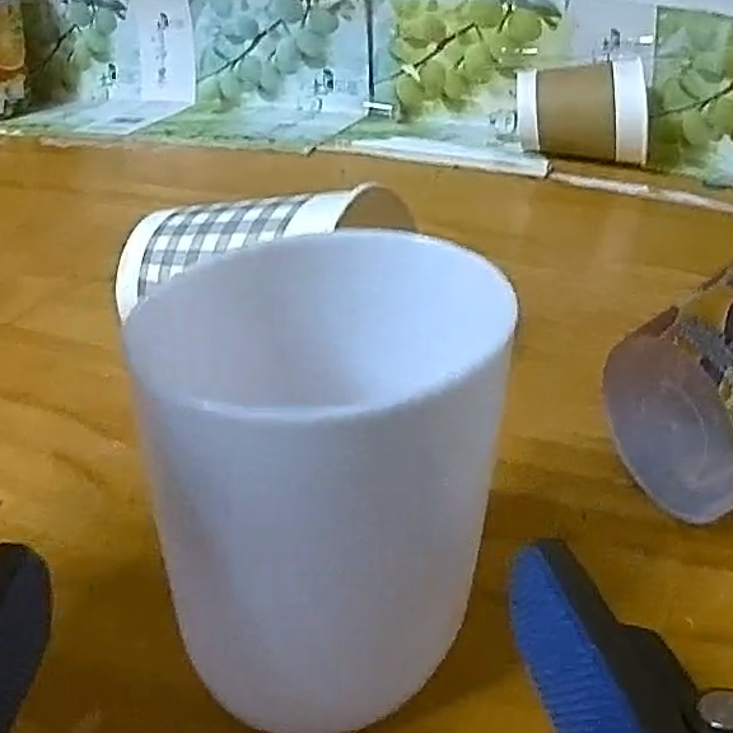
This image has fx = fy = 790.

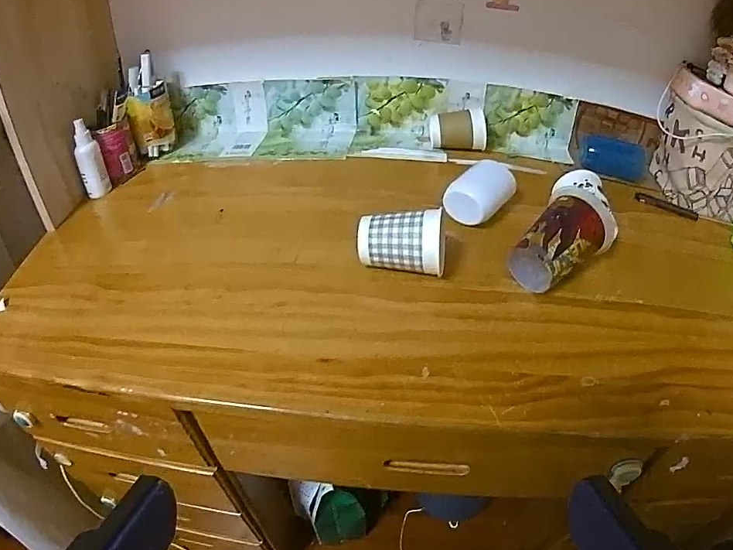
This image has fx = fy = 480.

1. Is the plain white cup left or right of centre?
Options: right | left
right
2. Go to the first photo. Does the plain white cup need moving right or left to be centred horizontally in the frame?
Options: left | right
right
